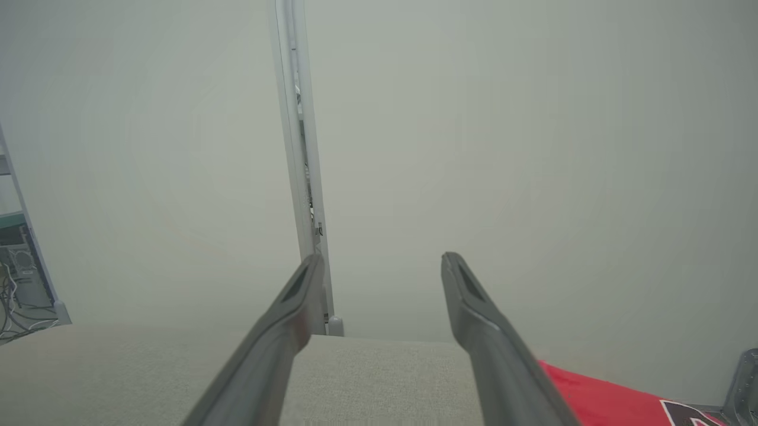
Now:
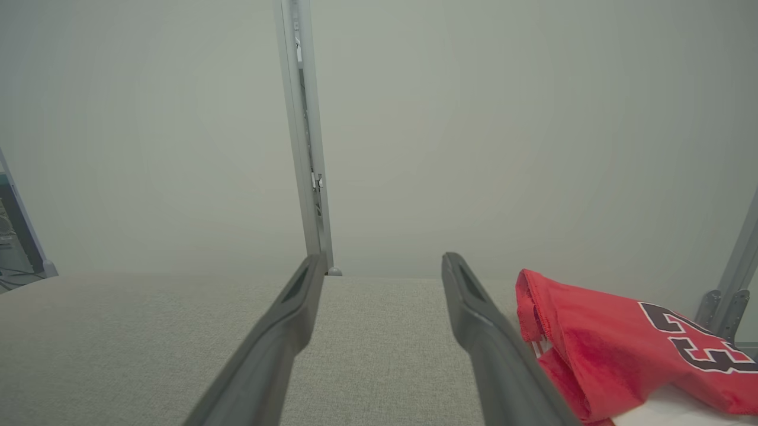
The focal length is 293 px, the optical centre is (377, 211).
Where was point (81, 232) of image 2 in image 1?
[93, 272]
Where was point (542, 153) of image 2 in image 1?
[554, 202]
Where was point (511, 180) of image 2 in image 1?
[521, 229]
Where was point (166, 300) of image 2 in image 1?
[149, 366]
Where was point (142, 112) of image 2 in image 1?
[152, 160]
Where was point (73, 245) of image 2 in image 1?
[85, 284]
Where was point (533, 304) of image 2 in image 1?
hidden
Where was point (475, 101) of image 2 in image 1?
[479, 148]
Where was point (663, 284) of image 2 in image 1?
[697, 345]
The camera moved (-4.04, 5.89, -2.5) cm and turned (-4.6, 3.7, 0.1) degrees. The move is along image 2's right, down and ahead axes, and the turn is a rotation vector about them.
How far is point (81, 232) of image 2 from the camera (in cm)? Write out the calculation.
Same point in image 1: (93, 272)
Lens distortion: too large to triangulate
Estimated depth ≈ 86.8 cm
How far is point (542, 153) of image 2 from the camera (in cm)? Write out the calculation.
Same point in image 1: (554, 202)
Lens distortion: small
Corrected for the turn = (554, 202) rotated by (4.6, -3.7, -0.1) degrees = (530, 179)
Shift in y = 179 - 153 = 26 px
Pixels from centre = 179 - 211 = -32 px
Depth = (focal length * move down - pixels from centre * move ahead) / shift = (293 * 5.89 - (-32) * (-2.5)) / 26 = (1725.77 - 80) / 26 = 1645.77 / 26 = 63.3 cm
